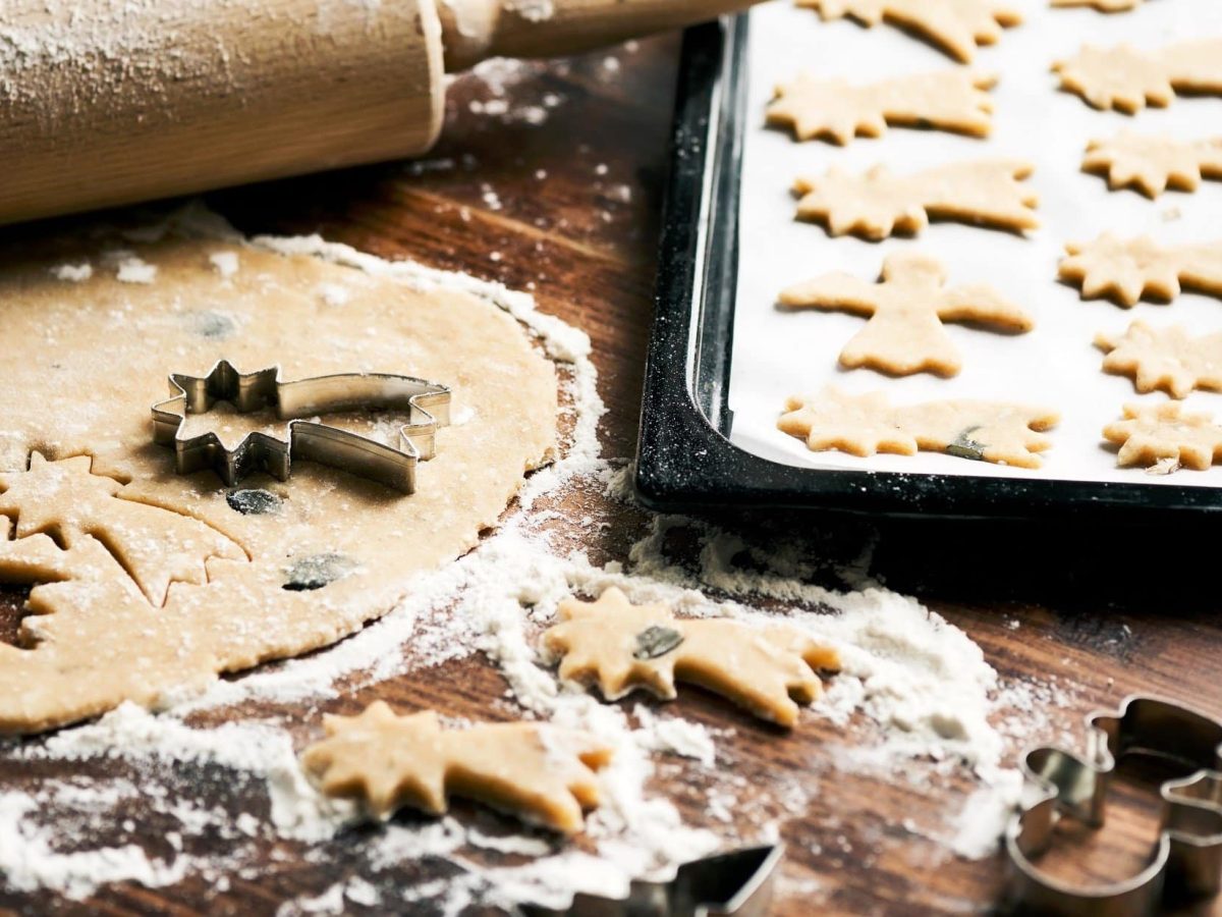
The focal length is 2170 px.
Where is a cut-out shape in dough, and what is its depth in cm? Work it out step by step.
Position in the image: (458, 764)
Opposite edges: (304, 752), (595, 778)
Size in pixels = √((595 − 304)² + (778 − 752)²) = 292 px
True size ≈ 6.2 cm
Depth = focal length × true size ÷ size in pixels = 2170 × 6.2 ÷ 292 = 46.1 cm
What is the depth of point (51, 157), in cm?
57.9
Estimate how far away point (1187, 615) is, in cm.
51.1
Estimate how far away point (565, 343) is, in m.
0.584
